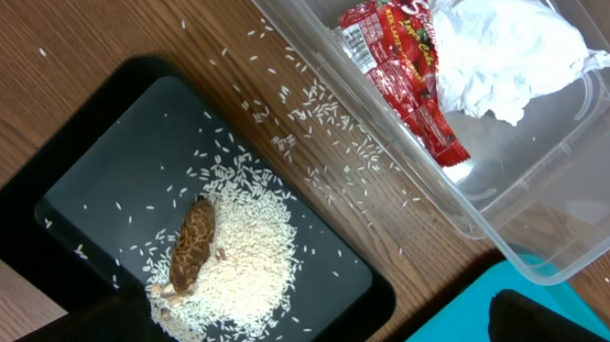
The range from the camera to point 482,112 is 25.2 centimetres.
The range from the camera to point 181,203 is 29.6 centimetres.
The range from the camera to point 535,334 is 7.3 centimetres.
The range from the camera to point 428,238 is 31.1 centimetres.
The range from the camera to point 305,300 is 31.4 centimetres.
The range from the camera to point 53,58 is 28.0 centimetres.
